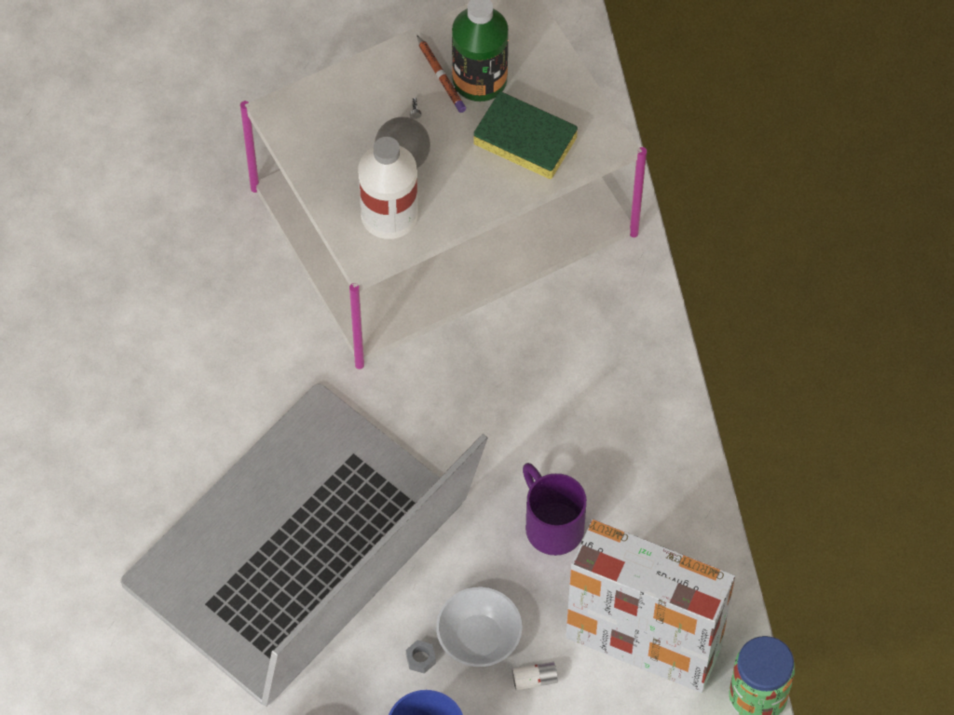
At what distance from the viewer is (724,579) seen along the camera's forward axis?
134.95 inches

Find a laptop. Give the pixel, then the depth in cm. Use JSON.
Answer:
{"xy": [295, 541], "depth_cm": 367.5}

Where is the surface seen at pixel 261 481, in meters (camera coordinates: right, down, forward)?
(-0.261, 0.150, 3.711)

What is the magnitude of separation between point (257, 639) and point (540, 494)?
379 mm

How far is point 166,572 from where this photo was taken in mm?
3656

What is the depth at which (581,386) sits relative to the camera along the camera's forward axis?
12.415 ft

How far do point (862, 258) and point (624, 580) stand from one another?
149.4 cm

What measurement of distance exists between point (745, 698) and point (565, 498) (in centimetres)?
34.3

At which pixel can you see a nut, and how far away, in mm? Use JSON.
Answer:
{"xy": [420, 665], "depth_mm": 3597}

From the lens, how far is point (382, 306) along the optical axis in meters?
3.816

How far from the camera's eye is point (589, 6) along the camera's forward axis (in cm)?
404.1

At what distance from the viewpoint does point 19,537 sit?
369.0cm

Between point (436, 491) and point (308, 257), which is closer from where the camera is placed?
point (436, 491)

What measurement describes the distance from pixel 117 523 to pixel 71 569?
80 millimetres

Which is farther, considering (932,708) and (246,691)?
(932,708)

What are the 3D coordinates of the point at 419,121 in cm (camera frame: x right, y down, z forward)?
(-6.9, -28.6, 372.3)

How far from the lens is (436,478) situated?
371.3 centimetres

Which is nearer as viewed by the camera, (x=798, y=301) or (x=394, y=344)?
(x=394, y=344)

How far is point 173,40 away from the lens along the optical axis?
401.5cm
